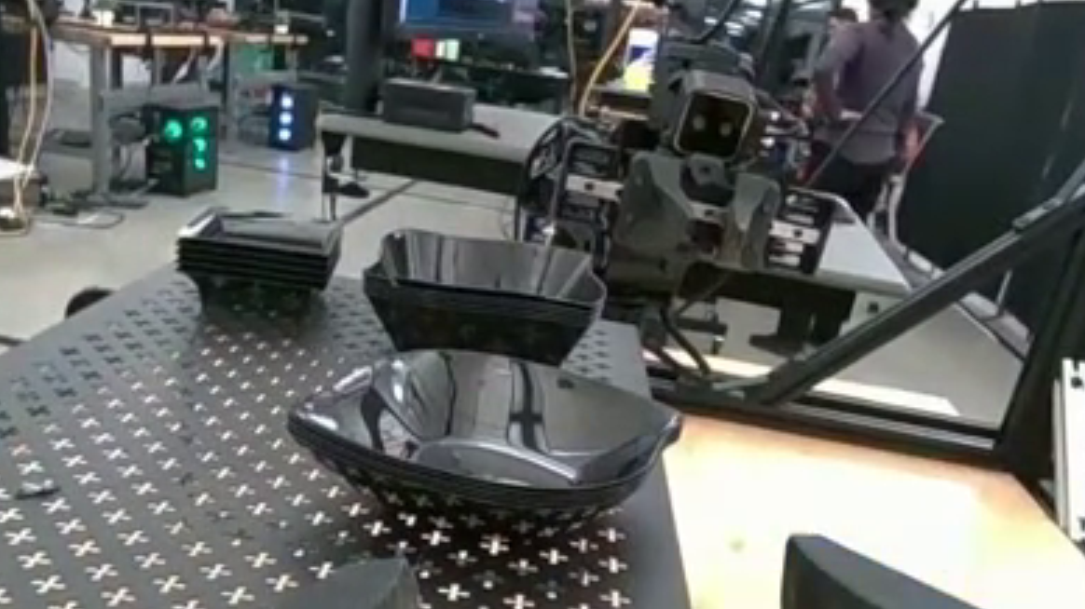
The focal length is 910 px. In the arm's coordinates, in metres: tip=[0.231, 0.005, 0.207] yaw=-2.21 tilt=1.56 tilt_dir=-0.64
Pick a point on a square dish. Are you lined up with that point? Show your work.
Square dish: pixel (479, 289)
Where the gripper would land if lowered vertically: below the picture
Offset right in the picture ≈ -0.019 m
Offset up in the picture ≈ 0.237 m
Picture right, in the arm's axes = (cos(yaw), sin(yaw)) = (cos(-2.21), sin(-2.21)) = (-0.597, -0.803)
Picture up, in the arm's axes = (-sin(yaw), cos(yaw)) = (0.803, -0.597)
Move = offset right × picture right + offset up × picture up = -0.019 × (-0.597, -0.803) + 0.237 × (0.803, -0.597) = (0.202, -0.126) m
New position = tip + move = (0.231, 0.005) + (0.202, -0.126) = (0.433, -0.121) m
Distance to move = √(0.202² + (-0.126)²) = 0.238 m
Lined up (within 0.02 m)? 0.238 ≥ 0.02, so no
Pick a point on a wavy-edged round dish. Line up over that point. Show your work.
Wavy-edged round dish: pixel (487, 431)
Where the gripper would land if lowered vertically: below the picture
Offset right in the picture ≈ -0.010 m
Offset up in the picture ≈ 0.154 m
Picture right, in the arm's axes = (cos(yaw), sin(yaw)) = (cos(-2.21), sin(-2.21)) = (-0.597, -0.803)
Picture up, in the arm's axes = (-sin(yaw), cos(yaw)) = (0.803, -0.597)
Move = offset right × picture right + offset up × picture up = -0.010 × (-0.597, -0.803) + 0.154 × (0.803, -0.597) = (0.130, -0.084) m
New position = tip + move = (0.231, 0.005) + (0.130, -0.084) = (0.361, -0.079) m
Distance to move = √(0.130² + (-0.084)²) = 0.155 m
Lined up already (within 0.02 m)? 0.155 ≥ 0.02, so no
